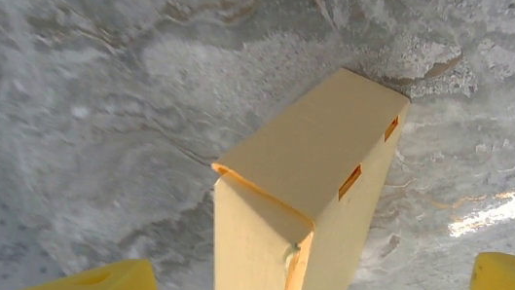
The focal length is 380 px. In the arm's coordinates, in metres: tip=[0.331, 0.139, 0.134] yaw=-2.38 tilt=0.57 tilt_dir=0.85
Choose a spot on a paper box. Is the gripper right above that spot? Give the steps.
Paper box: pixel (298, 188)
Where the gripper would land: (444, 101)
Gap right in the image ≈ -0.024 m
Gap up in the image ≈ -0.002 m
Image right, in the arm's axes = (cos(yaw), sin(yaw)) = (cos(-2.38), sin(-2.38)) = (-0.724, -0.690)
Image up, in the arm's axes = (-sin(yaw), cos(yaw)) = (0.690, -0.724)
Move = gap right × image right + gap up × image up = -0.024 × (-0.724, -0.690) + (-0.002) × (0.690, -0.724) = (0.016, 0.018) m
New position = tip + move = (0.331, 0.139) + (0.016, 0.018) = (0.347, 0.157) m
Length of the move = √(0.016² + 0.018²) = 0.024 m
Lined up (within 0.02 m)? 0.024 ≥ 0.02, so no
